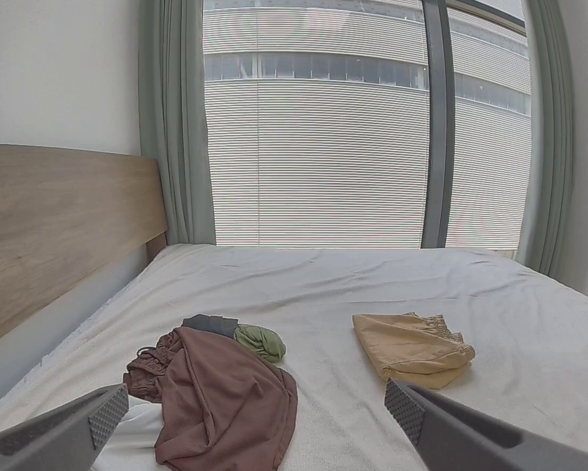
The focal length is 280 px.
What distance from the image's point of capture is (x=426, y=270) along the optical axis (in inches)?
47.25

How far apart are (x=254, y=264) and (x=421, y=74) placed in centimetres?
155.0

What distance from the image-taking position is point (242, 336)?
0.581 metres

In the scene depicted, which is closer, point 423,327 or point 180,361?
point 180,361

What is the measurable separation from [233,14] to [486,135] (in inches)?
66.86

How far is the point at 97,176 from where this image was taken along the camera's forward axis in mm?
763

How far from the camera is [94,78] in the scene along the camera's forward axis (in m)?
0.794

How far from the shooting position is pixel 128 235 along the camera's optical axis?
0.967m

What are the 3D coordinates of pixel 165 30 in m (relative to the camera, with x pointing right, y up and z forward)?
(-0.617, 1.066, 1.129)

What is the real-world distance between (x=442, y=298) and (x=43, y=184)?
125.5cm

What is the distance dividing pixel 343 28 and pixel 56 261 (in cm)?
180.8

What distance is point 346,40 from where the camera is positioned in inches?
56.94

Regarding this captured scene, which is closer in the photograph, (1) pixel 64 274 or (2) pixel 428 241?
(1) pixel 64 274

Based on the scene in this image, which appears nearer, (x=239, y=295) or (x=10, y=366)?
(x=10, y=366)

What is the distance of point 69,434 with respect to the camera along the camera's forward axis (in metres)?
0.046

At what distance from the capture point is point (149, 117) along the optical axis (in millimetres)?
1246

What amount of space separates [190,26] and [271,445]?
1.668 metres

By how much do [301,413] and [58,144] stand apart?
94.9cm

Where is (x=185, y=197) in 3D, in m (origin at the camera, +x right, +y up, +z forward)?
(-0.559, 0.204, 1.365)

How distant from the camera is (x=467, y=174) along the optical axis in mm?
1602

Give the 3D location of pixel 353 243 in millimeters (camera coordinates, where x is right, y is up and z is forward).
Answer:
(364, -46, 1683)

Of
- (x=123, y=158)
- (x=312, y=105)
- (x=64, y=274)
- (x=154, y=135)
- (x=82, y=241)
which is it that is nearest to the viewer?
(x=64, y=274)

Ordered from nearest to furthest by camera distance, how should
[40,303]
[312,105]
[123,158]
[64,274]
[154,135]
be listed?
[40,303] → [64,274] → [123,158] → [154,135] → [312,105]
